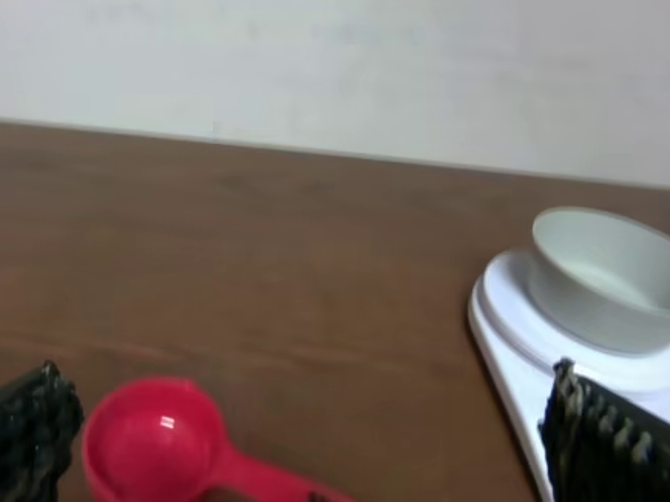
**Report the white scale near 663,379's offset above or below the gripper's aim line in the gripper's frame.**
Down 6.2 in

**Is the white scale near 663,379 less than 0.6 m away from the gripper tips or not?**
Yes

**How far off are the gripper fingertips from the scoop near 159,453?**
approx 7.2 in

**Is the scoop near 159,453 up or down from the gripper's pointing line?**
Down

